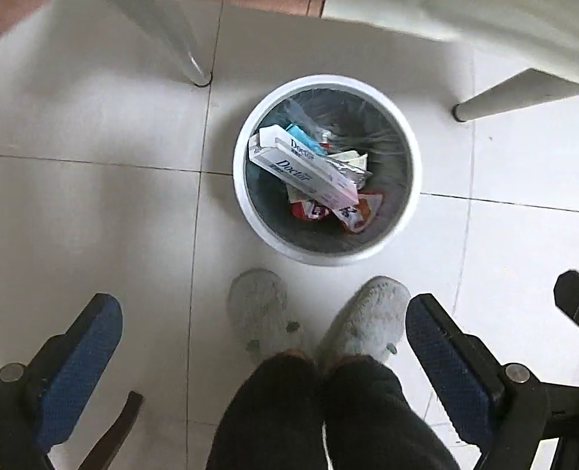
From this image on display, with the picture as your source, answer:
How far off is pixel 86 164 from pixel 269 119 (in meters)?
0.420

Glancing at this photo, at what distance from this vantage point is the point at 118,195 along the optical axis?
669 mm

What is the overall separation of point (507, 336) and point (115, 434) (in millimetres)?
903

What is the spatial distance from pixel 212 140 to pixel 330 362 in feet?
1.633

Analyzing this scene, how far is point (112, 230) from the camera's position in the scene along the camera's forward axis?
2.221 ft

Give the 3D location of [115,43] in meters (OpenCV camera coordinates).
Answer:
(-0.367, -0.400, 0.626)

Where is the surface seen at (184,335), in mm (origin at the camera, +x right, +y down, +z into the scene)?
(-212, 213, 714)

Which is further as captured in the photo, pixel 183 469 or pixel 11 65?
pixel 183 469

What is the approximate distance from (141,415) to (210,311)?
0.333m

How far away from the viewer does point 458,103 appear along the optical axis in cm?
68.4

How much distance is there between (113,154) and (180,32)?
0.353 metres

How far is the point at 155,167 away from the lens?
0.667 meters

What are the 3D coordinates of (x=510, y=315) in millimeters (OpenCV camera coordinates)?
(535, 210, 752)

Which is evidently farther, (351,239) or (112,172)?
(112,172)

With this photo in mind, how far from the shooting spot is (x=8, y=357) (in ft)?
2.281

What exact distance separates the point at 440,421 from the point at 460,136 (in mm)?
674

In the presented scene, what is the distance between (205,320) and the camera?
0.714m

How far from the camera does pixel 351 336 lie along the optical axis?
69.1 cm

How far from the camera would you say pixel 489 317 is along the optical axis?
0.748 m

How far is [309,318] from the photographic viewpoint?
718 millimetres
